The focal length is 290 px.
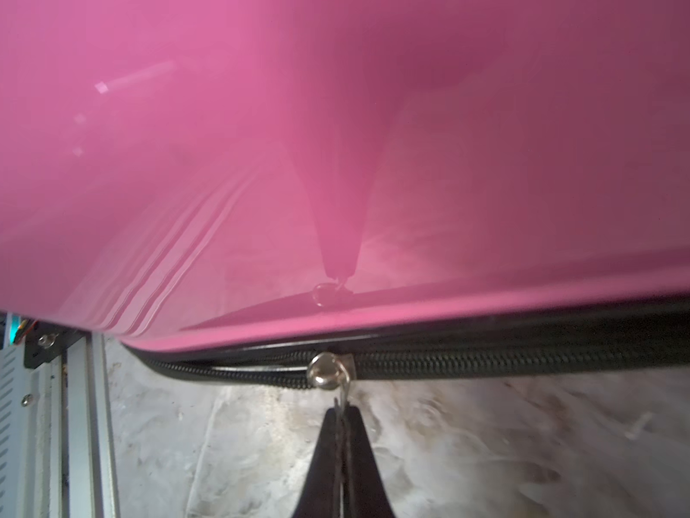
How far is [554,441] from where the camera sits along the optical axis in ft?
0.52

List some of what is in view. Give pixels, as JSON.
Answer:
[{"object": "slider", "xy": [328, 368]}]

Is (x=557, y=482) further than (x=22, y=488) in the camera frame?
No

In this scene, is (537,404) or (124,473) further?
(124,473)

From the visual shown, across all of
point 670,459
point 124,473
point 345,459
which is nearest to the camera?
point 345,459

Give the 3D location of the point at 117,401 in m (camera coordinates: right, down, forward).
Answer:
(-0.197, 0.115, 0.250)

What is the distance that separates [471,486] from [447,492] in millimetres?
13

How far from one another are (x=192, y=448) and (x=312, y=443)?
96mm

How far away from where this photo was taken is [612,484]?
0.15 metres

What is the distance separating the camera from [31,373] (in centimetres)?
28.9

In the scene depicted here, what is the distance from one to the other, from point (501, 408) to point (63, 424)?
1.172ft

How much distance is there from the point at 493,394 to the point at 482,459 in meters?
0.03

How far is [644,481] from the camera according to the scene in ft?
0.47

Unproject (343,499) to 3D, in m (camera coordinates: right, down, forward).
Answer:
(0.000, 0.052, 0.068)

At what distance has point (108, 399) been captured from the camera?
254mm

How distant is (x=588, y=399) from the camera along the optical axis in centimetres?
16.1

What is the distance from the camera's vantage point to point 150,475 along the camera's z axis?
0.22m

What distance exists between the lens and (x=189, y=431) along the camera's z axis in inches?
8.67
